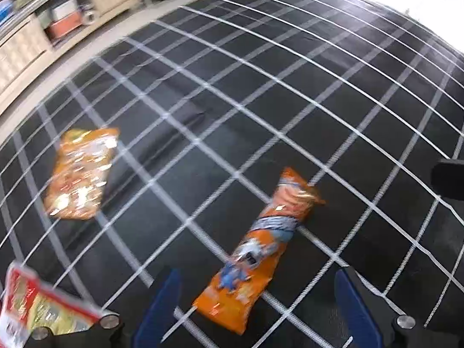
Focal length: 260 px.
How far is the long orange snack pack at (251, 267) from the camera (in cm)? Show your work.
Physical span ≈ 10.7 cm
Edges: (215, 322), (308, 184)
Apparent span = √((308 − 215)² + (322 − 184)²) = 166 px
Distance = focal length × physical span / apparent span = 260 × 10.7 / 166 = 16.8 cm
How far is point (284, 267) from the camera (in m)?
0.172
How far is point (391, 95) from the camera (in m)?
0.235
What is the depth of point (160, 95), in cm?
23.6
